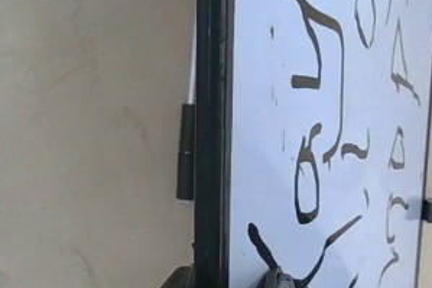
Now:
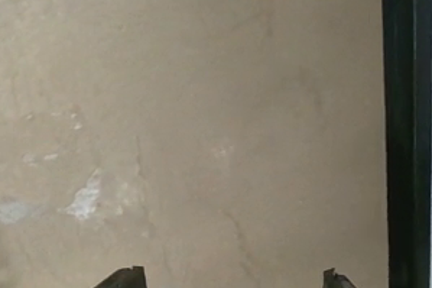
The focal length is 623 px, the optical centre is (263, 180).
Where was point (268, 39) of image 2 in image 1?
[95, 84]
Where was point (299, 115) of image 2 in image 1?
[130, 148]
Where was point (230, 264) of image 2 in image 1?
out of view
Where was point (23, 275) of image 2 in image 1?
out of view
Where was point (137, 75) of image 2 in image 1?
out of view
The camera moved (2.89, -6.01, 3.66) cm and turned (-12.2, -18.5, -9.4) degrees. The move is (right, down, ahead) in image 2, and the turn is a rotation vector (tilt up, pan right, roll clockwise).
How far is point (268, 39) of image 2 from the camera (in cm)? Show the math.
Match in image 1: (95, 84)
Lens distortion: small
Corrected for the turn = (95, 84) rotated by (12.2, 18.5, 9.4) degrees = (326, -65)
Parallax in y = -65 - 39 = -104 px
Pixels from centre = -65 - 180 = -245 px
Depth = (focal length * move down - pixels from centre * move ahead) / parallax = (623 * (-6.01) - (-245) * 3.66) / (-104) = (-3744.23 - (-896.7)) / (-104) = -2847.53 / (-104) = 27.4 cm
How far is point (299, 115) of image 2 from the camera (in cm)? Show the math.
Match in image 1: (130, 148)
Lens distortion: small
Corrected for the turn = (130, 148) rotated by (12.2, 18.5, 9.4) degrees = (351, 7)
Parallax in y = 7 - 115 = -108 px
Pixels from centre = 7 - 180 = -173 px
Depth = (focal length * move down - pixels from centre * move ahead) / parallax = (623 * (-6.01) - (-173) * 3.66) / (-108) = (-3744.23 - (-633.18)) / (-108) = -3111.05 / (-108) = 28.8 cm
